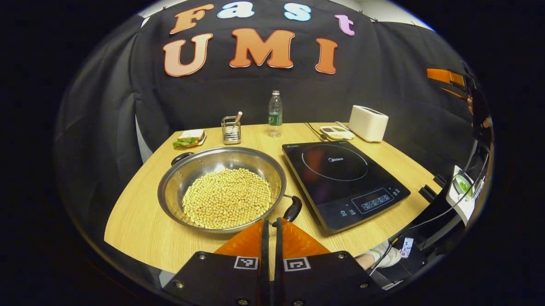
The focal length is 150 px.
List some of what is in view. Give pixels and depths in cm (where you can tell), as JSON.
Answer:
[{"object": "bean-filled steel pot", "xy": [221, 189], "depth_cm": 31.5}, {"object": "tabletop", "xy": [139, 226]}, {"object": "cooktop", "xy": [341, 181], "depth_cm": 30.7}]

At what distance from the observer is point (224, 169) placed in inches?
14.68

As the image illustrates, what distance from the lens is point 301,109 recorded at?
0.901m

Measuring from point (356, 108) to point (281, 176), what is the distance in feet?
2.077

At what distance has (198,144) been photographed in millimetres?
574

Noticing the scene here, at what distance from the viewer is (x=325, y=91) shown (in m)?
0.843

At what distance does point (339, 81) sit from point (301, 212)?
0.949 metres

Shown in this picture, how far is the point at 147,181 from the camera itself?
33.5cm

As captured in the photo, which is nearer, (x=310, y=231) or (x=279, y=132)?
(x=310, y=231)

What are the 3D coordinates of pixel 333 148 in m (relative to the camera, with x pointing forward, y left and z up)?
(0.454, -0.200, 0.018)

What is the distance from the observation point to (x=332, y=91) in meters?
0.846

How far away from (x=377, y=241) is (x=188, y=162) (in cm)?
47.4

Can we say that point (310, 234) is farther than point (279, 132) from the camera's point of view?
No

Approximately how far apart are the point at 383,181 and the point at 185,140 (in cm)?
70.6

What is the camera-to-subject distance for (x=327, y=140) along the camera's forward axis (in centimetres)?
62.3

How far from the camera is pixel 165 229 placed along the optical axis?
205mm

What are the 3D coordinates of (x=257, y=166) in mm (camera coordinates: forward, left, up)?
(366, 37, -37)
